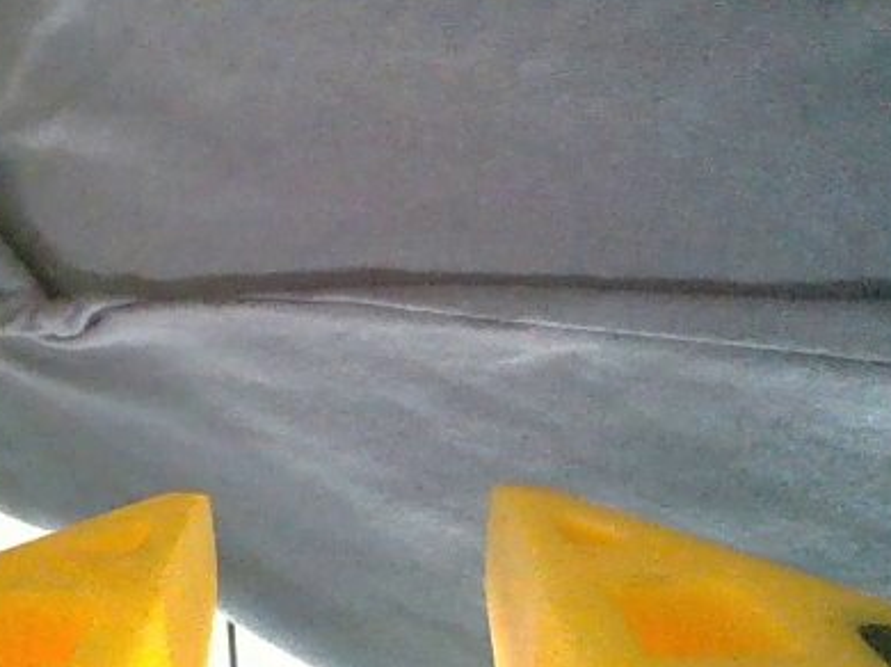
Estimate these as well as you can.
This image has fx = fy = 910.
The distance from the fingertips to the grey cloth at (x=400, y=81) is 0.138 m.
